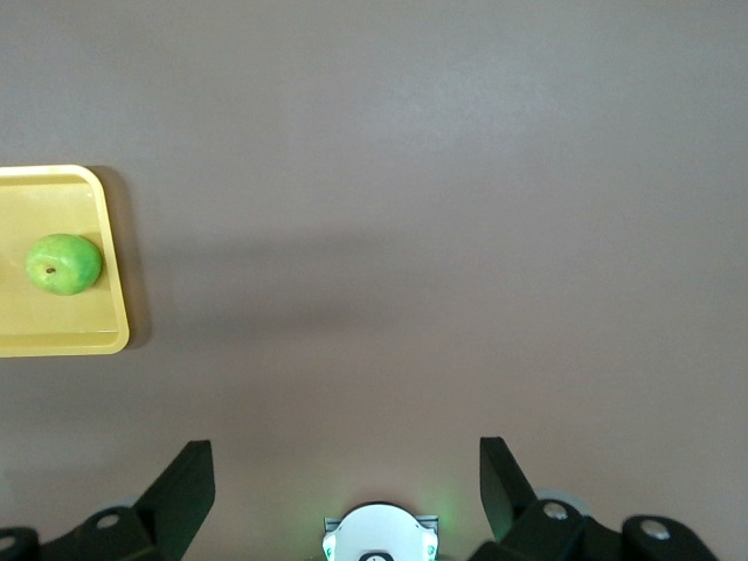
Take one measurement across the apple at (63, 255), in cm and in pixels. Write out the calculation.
Physical size ≈ 8.0 cm
Edges: (63, 234), (63, 295)
Apparent size = 295 - 234 = 61 px
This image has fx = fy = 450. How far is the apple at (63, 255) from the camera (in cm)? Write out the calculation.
Distance from the camera = focal length · physical size / apparent size = 450 · 8.0 / 61 = 59.0 cm
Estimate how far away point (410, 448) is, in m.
0.708
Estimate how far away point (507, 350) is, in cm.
66.0
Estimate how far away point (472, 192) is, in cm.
60.3
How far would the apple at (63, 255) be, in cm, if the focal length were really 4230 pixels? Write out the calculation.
Distance from the camera = focal length · physical size / apparent size = 4230 · 8.0 / 61 = 554.8 cm
